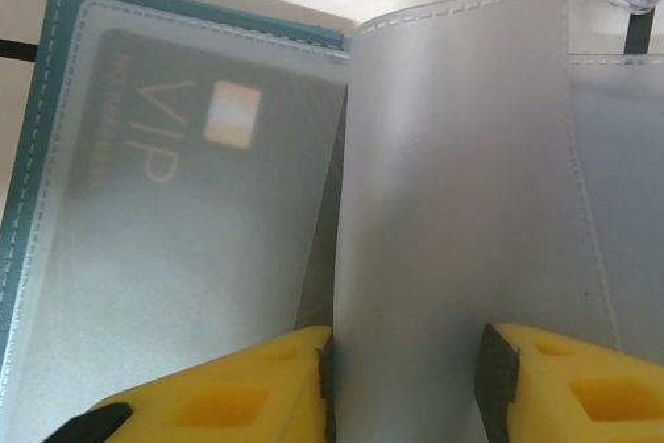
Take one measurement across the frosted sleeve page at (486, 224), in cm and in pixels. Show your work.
Physical size ≈ 4.1 cm
Endpoints: (341, 227), (591, 222)
Apparent size = √((591 - 341)² + (227 - 222)²) = 250 px
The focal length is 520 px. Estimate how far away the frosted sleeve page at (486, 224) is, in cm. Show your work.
Distance from the camera = focal length × physical size / apparent size = 520 × 4.1 / 250 = 8.5 cm
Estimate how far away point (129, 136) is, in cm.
9.8
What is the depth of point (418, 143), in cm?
8.6
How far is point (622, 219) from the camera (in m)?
0.083
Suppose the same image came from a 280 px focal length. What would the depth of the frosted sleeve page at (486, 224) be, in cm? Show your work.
Distance from the camera = focal length × physical size / apparent size = 280 × 4.1 / 250 = 4.6 cm
